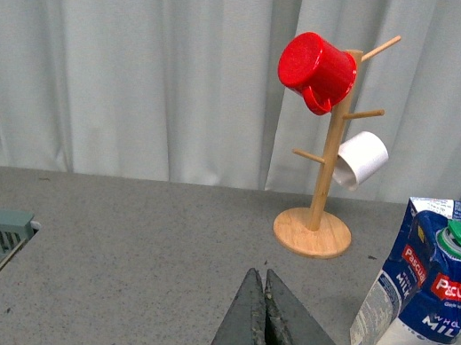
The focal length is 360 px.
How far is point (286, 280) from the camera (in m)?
0.507
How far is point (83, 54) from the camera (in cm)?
60.9
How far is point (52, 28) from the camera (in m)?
0.601
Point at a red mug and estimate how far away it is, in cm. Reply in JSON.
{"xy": [319, 71], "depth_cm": 39.6}
